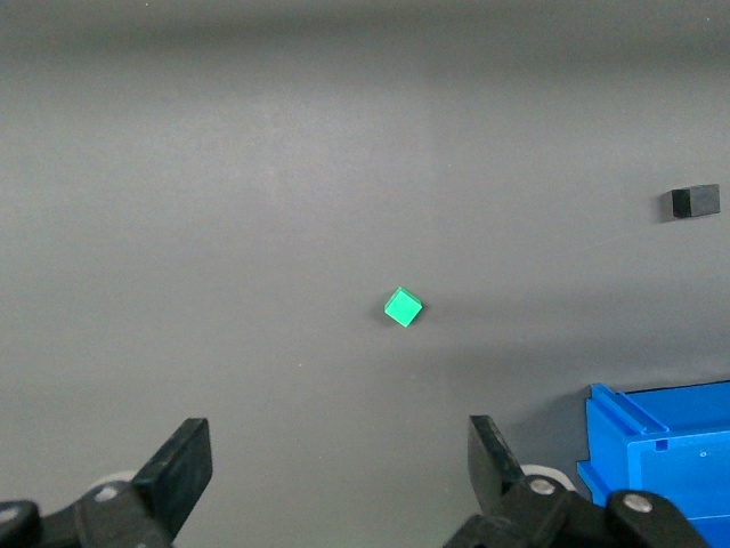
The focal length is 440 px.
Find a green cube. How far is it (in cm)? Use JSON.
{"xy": [404, 305], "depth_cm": 57.9}
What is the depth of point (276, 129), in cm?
57.6
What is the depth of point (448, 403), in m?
0.633
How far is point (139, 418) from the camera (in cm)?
65.7
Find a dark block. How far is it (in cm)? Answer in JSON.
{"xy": [696, 200], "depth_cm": 54.6}
